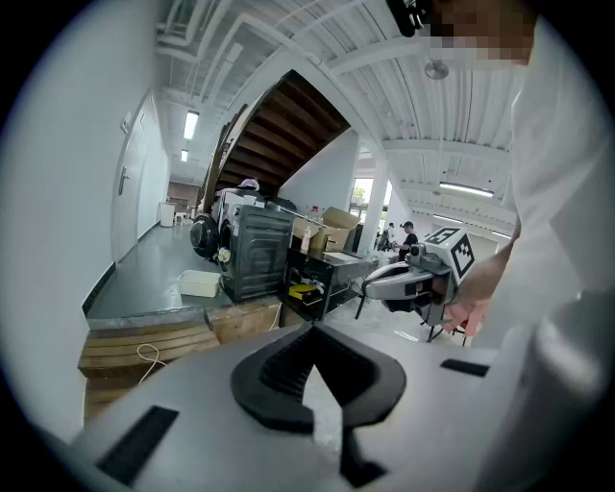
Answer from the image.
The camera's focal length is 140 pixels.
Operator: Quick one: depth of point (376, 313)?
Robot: 78.8 inches
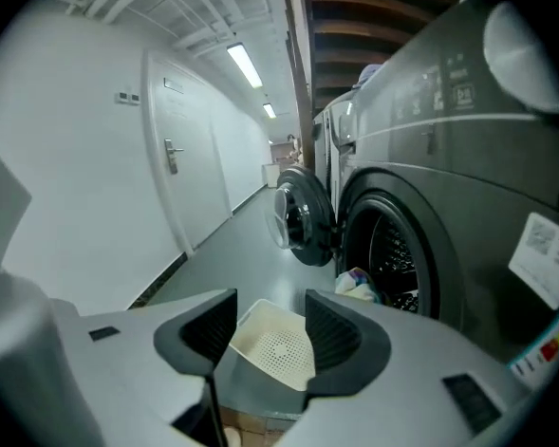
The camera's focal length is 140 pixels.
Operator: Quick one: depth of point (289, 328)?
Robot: 22.9 inches
